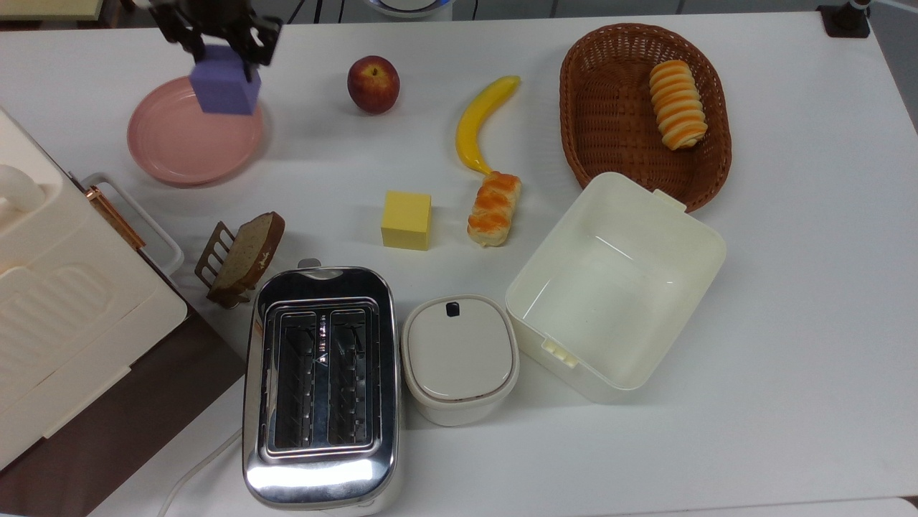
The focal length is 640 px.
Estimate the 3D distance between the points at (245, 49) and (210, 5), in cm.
9.5
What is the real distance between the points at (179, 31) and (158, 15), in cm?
3.9
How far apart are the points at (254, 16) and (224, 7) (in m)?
0.062
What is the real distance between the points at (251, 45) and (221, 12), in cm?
10.5
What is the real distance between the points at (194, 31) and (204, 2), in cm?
8.3
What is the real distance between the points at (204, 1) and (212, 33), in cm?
8.6
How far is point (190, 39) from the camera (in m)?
0.713
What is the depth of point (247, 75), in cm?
77.1
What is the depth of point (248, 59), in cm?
73.9
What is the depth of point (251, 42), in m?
0.741
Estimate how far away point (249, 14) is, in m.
0.681
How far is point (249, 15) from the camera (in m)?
0.681
